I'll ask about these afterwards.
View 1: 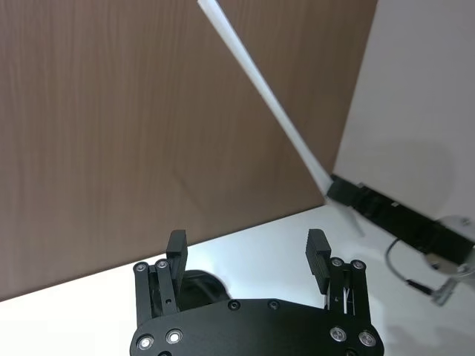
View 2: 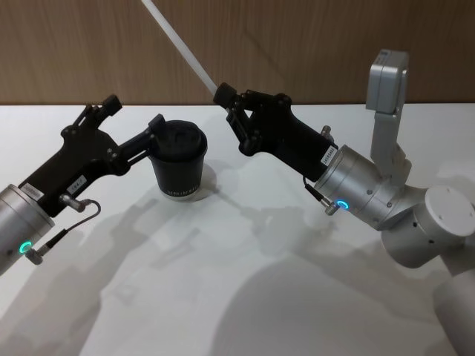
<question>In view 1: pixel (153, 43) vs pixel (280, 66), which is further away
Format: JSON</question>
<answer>{"estimate": "pixel (280, 66)"}</answer>
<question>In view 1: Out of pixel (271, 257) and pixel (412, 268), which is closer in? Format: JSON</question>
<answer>{"estimate": "pixel (271, 257)"}</answer>
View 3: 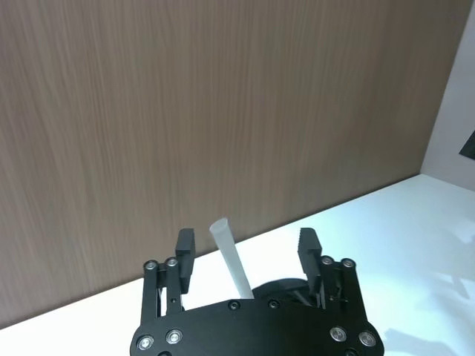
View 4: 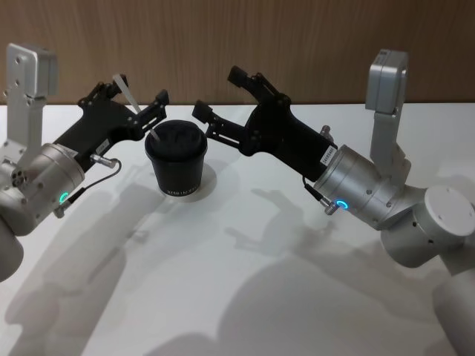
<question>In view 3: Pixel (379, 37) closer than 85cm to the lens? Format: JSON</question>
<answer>{"estimate": true}</answer>
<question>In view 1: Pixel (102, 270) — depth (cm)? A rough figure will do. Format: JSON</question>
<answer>{"estimate_cm": 45}</answer>
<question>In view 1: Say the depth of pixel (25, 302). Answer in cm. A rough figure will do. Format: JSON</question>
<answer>{"estimate_cm": 37}</answer>
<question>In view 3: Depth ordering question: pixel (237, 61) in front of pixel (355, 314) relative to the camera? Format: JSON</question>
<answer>{"estimate": false}</answer>
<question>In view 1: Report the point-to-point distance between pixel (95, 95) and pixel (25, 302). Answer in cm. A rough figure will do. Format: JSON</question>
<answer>{"estimate_cm": 28}</answer>
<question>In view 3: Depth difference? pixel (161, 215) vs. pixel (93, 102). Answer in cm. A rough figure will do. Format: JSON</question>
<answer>{"estimate_cm": 9}</answer>
